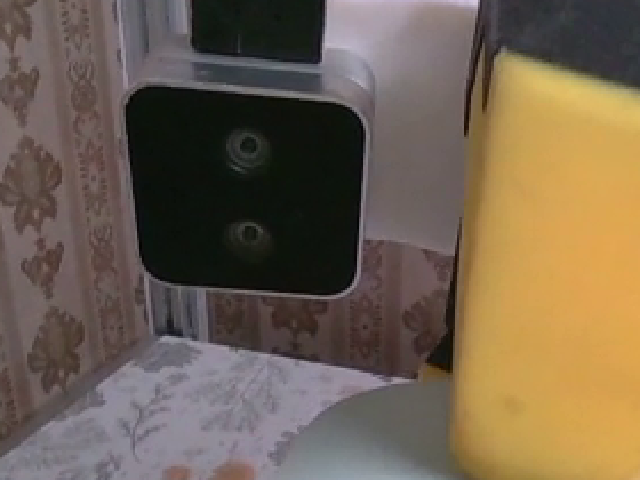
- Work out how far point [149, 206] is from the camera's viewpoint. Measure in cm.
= 16.5
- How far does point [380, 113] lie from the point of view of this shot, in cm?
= 16.6
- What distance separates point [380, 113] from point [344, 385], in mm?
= 581
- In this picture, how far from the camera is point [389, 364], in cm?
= 81.8
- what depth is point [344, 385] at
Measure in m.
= 0.730
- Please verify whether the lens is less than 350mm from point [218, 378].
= No
